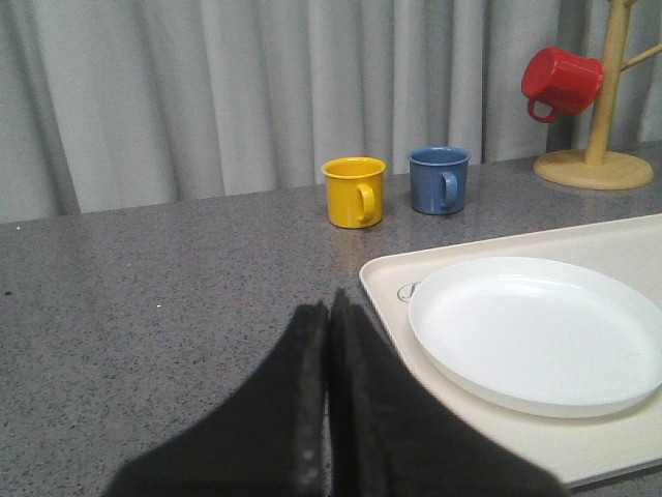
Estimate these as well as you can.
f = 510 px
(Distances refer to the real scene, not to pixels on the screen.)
how far away is the point at <595, 225> from the point at <5, 426> -> The distance separating the point at <5, 426> and the point at <595, 225> is roughly 57.5 cm.
how far between the point at <570, 255> and the point at <483, 429> -> The straight-line distance between the point at <570, 255> and the point at <483, 429> is 27.0 cm.
From where this photo was taken, how far away is the point at <608, 402>? -> The point at <608, 402> lies at roughly 31.3 cm from the camera.
is the point at <5, 426> closer than 69 cm to the camera
Yes or no? -> Yes
Find the distance between the point at <57, 63> and the point at <608, 402>. -> In the real scene, the point at <57, 63> and the point at <608, 402> are separated by 69.8 cm, point to point.
farther from camera: the point at <595, 225> or the point at <524, 416>? -> Out of the point at <595, 225> and the point at <524, 416>, the one further from the camera is the point at <595, 225>.
What distance separates the point at <570, 255> from the camera? -> Looking through the camera, the point at <570, 255> is about 52.4 cm away.
What distance separates the point at <57, 63> from the camera? -> The distance from the camera to the point at <57, 63> is 65.5 cm.
